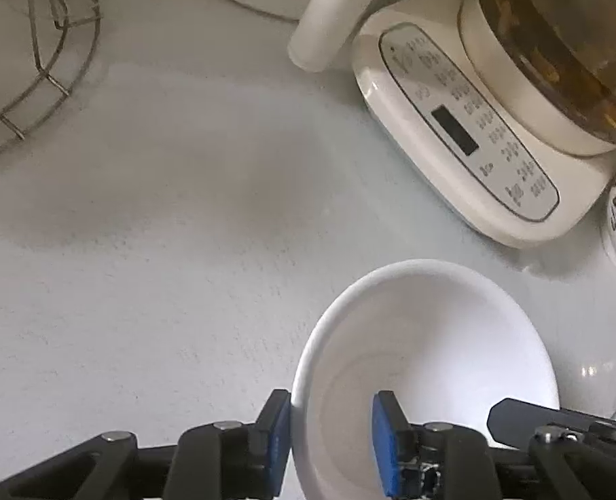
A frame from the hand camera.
Measured point to point, the surface at x=333, y=279 and the surface at x=587, y=0 are 7.7 in apart.
Measured point to point, the surface at x=589, y=114 and the surface at x=49, y=366 are 11.9 in apart.
Measured point to point, the surface at x=543, y=106 and the surface at x=98, y=375 are 10.5 in apart.
From the camera's viewpoint, the closer of the surface at x=589, y=114 and the surface at x=587, y=0 is the surface at x=587, y=0.
Relative to the camera, the surface at x=333, y=279 sits at a depth of 9.6 in.
Measured from the camera, the farther of the surface at x=49, y=366 and the surface at x=543, y=106 is the surface at x=543, y=106.
The surface at x=294, y=242 has a depth from the camera of 9.6 in.
The distance from the camera to the surface at x=98, y=375 is 7.5 in.
